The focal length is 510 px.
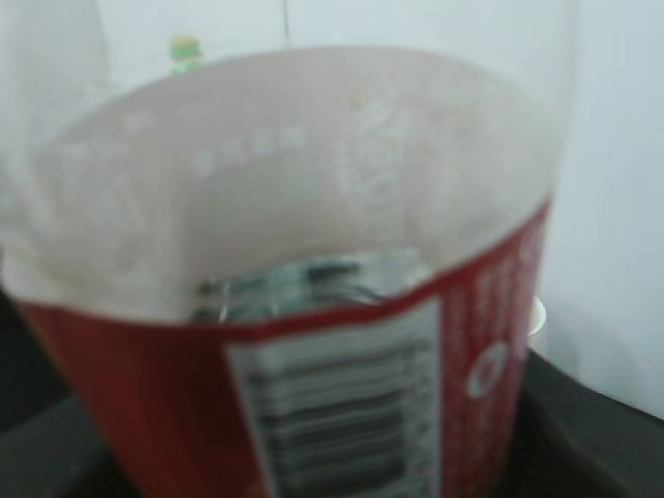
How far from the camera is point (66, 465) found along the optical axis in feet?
0.197

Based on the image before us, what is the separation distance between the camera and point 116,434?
0.067m

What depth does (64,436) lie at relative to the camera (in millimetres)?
67

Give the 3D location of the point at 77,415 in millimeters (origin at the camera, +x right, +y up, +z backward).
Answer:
(-36, -26, -73)

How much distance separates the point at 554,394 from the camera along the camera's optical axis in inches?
3.06

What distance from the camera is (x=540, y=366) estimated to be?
0.087 meters

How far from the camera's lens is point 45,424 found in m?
0.071

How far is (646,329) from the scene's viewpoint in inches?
13.52

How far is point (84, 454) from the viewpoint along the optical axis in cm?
6.3

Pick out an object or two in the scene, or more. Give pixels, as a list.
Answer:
- label (311,405)

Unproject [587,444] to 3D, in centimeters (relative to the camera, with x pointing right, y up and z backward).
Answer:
(3.2, -2.7, -6.4)
